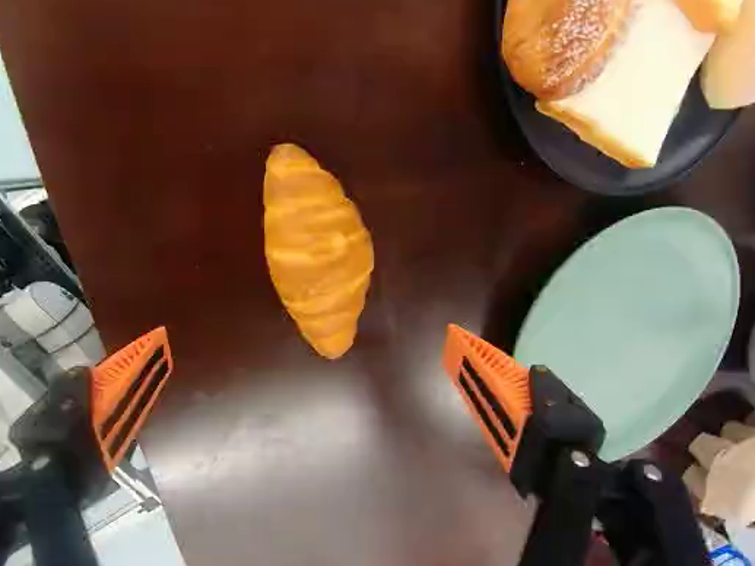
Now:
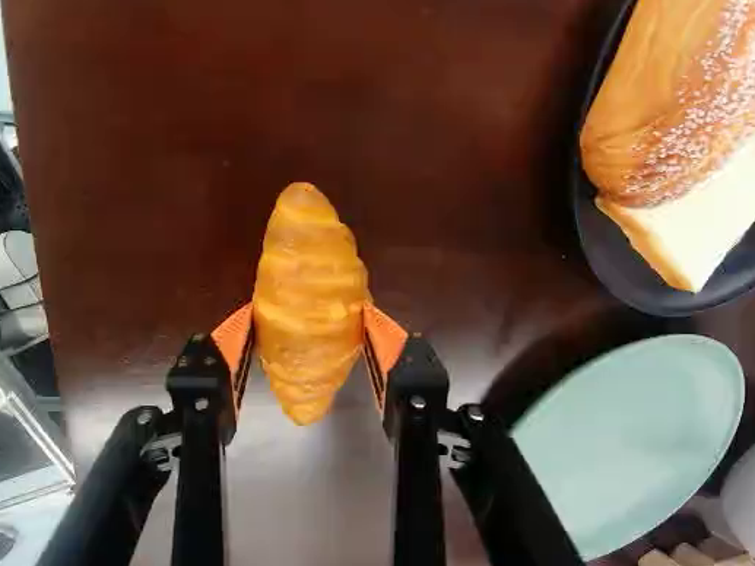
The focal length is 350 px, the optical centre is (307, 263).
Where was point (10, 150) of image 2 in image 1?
[19, 213]
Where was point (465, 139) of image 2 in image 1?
[406, 79]
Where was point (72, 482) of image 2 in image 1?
[141, 500]
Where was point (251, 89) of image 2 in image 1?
[217, 80]
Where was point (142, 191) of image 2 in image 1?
[147, 186]
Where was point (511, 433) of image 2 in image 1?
[521, 335]
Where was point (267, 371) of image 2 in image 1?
[293, 313]
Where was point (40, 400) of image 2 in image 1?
hidden
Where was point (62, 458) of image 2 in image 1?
[127, 480]
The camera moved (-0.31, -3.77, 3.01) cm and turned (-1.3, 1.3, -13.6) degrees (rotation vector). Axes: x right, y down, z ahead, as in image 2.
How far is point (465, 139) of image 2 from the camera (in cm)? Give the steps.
Same point in image 1: (406, 79)
Lens distortion: small
Without the rotation = (406, 79) rotated by (1.3, -1.3, 13.6) degrees = (440, 98)
Disparity in y = 98 - 139 = -41 px
Pixels from centre = 98 - 263 = -165 px
Depth = (focal length * move down - pixels from centre * move ahead) / disparity = (350 * (-3.77) - (-165) * 3.01) / (-41) = (-1319.5 - (-496.65)) / (-41) = -822.85 / (-41) = 20.1 cm
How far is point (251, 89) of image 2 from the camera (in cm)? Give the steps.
Same point in image 1: (217, 80)
Lens distortion: small
Without the rotation = (217, 80) rotated by (1.3, -1.3, 13.6) degrees = (255, 52)
Disparity in y = 52 - 89 = -37 px
Pixels from centre = 52 - 263 = -211 px
Depth = (focal length * move down - pixels from centre * move ahead) / disparity = (350 * (-3.77) - (-211) * 3.01) / (-37) = (-1319.5 - (-635.11)) / (-37) = -684.39 / (-37) = 18.5 cm
